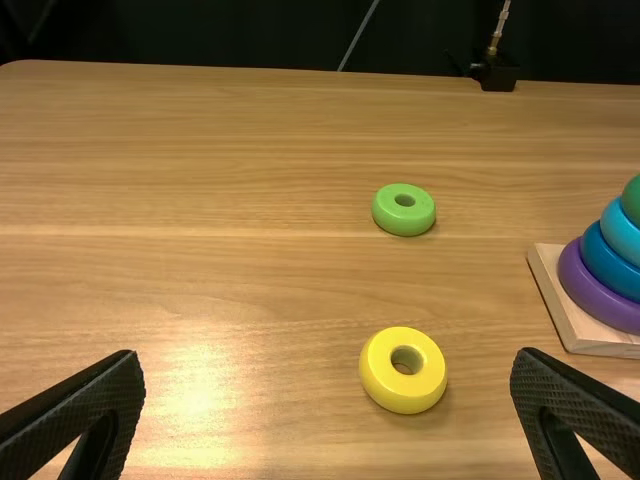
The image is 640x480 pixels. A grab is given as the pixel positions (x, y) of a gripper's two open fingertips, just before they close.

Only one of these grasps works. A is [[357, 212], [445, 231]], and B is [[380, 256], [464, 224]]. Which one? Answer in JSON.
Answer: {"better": "A", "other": "slips"}

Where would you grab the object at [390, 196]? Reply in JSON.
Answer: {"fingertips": [[359, 206], [446, 226]]}

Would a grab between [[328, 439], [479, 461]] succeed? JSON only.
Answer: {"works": false, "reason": "misses"}

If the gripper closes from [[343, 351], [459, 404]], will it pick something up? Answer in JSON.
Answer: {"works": true}

